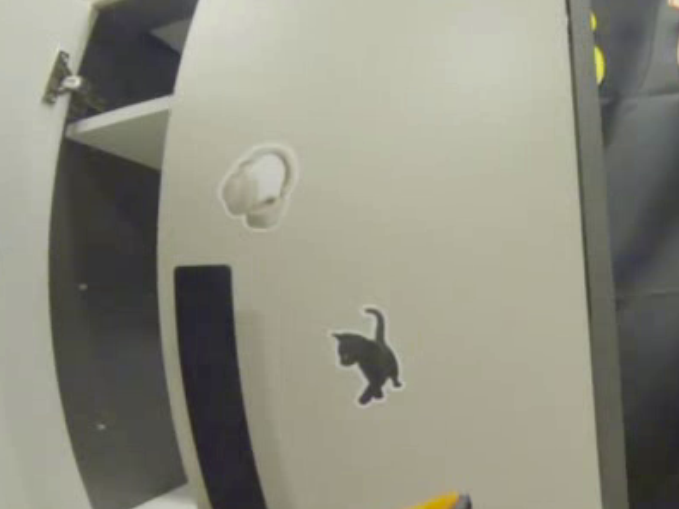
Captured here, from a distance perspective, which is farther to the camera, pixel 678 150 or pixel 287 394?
pixel 678 150

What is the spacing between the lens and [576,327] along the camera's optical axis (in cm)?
31.6

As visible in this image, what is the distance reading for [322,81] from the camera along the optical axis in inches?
15.04

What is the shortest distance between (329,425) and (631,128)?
77.5cm

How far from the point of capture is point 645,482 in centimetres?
76.0

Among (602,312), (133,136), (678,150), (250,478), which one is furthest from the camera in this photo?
(678,150)

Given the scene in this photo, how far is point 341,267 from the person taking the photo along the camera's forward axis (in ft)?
1.188

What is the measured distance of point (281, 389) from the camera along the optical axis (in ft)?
1.202

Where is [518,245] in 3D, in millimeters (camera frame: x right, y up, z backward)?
(112, 7, -332)

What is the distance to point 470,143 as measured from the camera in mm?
347

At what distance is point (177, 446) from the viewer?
62.9 cm

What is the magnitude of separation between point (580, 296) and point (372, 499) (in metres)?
0.212

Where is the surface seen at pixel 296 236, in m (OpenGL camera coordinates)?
(-0.030, 0.014, -0.373)

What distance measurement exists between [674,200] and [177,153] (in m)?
0.775

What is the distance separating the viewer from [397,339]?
0.348 m

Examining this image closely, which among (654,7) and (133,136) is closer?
(133,136)

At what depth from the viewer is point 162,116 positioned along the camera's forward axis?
47.5 centimetres

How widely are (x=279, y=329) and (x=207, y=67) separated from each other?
235mm

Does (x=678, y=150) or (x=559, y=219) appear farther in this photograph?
(x=678, y=150)

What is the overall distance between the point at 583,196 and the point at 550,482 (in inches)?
8.53

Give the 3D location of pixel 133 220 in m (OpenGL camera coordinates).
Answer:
(-0.244, 0.043, -0.597)

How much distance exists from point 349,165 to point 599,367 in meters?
0.222

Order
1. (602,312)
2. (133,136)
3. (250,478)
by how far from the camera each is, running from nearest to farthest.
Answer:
(602,312), (250,478), (133,136)
